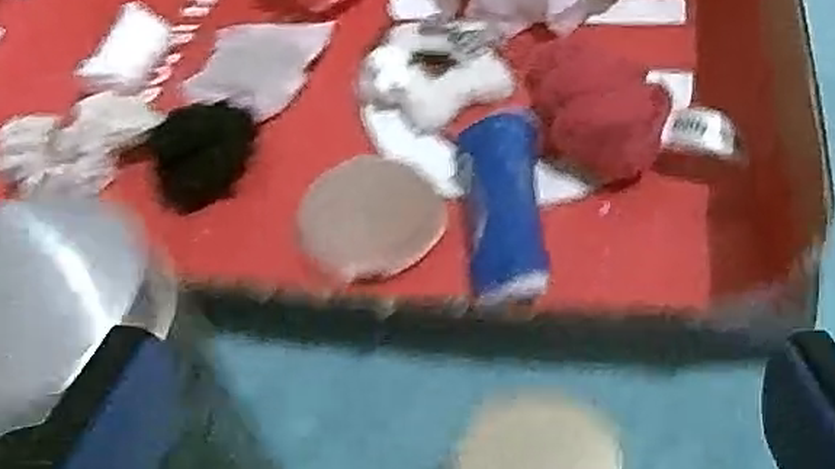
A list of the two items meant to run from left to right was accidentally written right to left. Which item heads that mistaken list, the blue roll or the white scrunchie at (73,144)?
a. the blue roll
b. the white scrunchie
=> a
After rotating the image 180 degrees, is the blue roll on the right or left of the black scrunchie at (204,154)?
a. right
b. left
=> b
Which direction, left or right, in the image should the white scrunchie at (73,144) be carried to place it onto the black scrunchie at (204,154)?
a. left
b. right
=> b
